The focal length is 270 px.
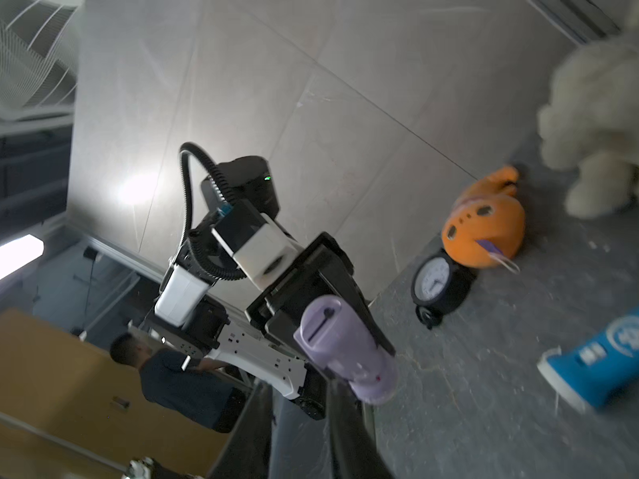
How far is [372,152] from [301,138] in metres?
0.176

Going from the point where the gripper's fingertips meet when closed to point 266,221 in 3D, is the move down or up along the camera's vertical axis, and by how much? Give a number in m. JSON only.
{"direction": "up", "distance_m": 0.062}

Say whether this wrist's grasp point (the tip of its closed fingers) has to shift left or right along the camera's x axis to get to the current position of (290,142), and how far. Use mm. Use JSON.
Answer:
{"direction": "left", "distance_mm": 68}

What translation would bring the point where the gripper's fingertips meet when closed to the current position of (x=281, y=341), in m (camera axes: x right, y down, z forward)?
(-0.028, 0.029, 0.129)

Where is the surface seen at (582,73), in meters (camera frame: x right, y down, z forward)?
(0.308, -0.183, 0.337)

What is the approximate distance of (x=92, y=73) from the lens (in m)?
0.609

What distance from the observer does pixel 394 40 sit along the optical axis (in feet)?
1.810

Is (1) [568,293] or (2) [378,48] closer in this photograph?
(1) [568,293]

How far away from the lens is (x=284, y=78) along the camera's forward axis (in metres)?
0.595

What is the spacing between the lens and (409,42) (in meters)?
0.552

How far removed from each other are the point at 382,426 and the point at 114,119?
894 millimetres

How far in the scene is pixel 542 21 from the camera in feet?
1.723

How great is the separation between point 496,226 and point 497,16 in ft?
1.326

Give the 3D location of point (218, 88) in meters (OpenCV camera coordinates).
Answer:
(-0.238, -0.329, 0.612)

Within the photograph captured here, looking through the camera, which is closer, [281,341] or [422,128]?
[281,341]

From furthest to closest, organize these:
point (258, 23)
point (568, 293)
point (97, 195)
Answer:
point (97, 195) > point (258, 23) > point (568, 293)

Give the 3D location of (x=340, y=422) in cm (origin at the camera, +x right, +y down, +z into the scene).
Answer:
(0.5, 4.6, 7.2)

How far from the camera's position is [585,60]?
0.351 metres

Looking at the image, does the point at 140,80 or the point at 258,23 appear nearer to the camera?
the point at 258,23

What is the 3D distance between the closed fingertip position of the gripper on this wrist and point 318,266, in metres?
0.147

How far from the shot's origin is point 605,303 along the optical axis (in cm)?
30.2

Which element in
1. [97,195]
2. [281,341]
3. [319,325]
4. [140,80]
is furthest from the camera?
[97,195]

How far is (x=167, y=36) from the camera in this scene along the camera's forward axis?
0.568 m

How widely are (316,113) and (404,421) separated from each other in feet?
1.974

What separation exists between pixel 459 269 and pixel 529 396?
0.199 m

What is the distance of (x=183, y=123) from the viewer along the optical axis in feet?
2.144

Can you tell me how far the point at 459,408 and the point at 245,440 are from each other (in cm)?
41.7
